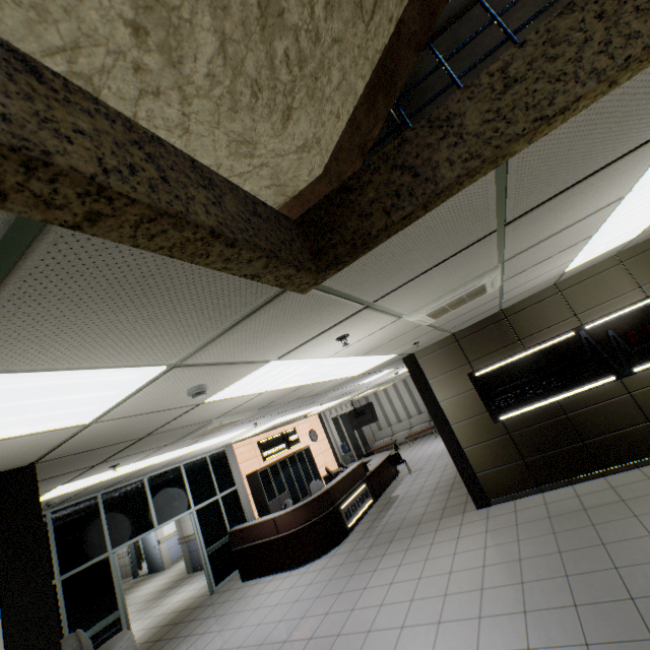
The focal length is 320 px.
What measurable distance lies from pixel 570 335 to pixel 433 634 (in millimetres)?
5108

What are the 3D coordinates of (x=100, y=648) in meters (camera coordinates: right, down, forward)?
(-4.12, 5.92, 5.95)

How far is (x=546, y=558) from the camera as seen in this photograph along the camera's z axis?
13.8 ft

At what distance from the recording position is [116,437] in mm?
3111

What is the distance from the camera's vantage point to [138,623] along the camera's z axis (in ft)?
27.7

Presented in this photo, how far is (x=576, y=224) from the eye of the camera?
2.80m

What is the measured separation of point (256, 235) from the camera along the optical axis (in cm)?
112

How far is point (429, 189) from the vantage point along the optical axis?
48.3 inches

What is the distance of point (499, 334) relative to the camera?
21.2ft

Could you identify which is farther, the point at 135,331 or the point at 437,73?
the point at 437,73

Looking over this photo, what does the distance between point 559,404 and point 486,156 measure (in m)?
6.40

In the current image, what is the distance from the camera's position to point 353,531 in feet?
26.8

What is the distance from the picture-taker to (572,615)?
3.22 meters

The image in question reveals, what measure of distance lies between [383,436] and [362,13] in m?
20.1

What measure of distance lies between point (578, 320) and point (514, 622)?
4.80 meters

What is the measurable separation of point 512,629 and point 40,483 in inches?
212

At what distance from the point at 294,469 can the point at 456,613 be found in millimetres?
8692

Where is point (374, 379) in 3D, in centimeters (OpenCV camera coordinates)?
(149, 164, 984)

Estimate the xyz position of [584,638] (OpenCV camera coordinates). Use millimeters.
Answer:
(2356, 2845, 2951)

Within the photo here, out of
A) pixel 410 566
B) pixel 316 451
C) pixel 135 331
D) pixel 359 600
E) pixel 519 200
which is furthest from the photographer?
pixel 316 451

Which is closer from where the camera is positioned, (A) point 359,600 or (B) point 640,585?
(B) point 640,585

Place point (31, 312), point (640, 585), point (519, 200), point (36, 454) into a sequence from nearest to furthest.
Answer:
point (31, 312) < point (519, 200) < point (36, 454) < point (640, 585)

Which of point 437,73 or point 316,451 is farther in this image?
point 316,451
